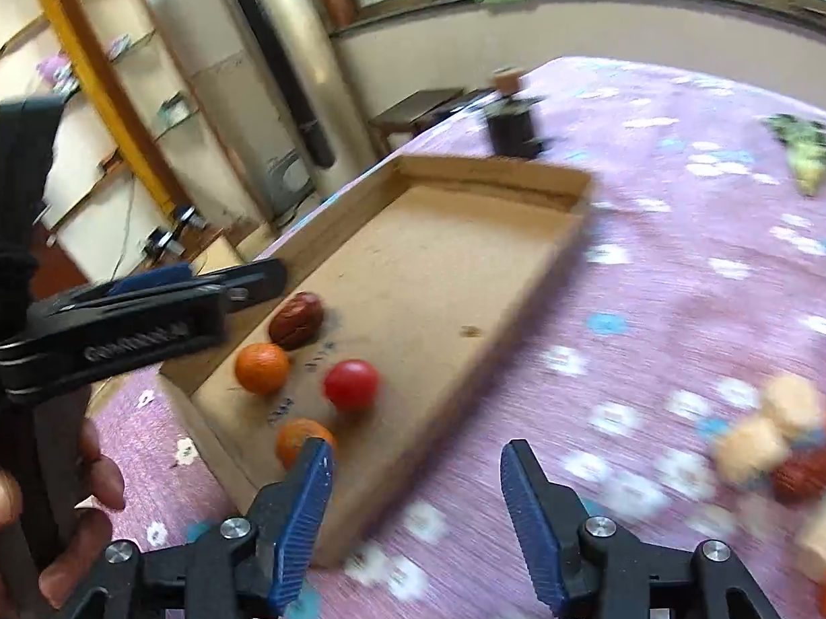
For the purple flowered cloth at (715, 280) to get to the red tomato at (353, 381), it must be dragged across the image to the left.
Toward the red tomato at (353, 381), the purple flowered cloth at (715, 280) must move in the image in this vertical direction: down.
